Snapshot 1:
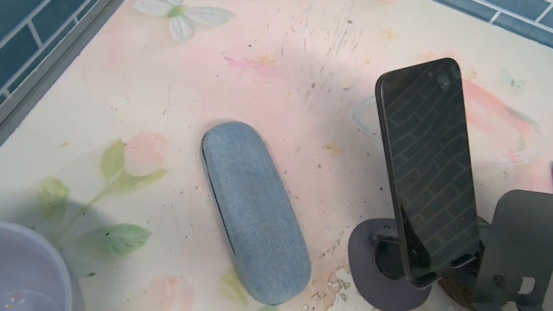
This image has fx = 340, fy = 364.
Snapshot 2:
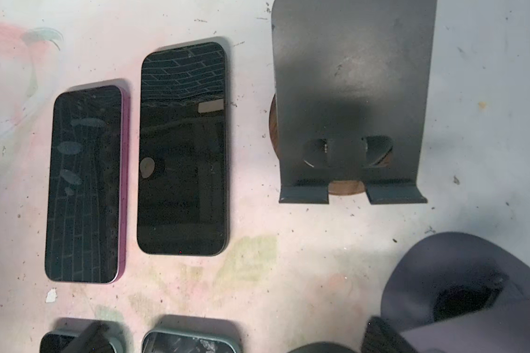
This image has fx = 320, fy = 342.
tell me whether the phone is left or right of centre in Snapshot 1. right
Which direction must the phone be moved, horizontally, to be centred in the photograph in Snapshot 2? right
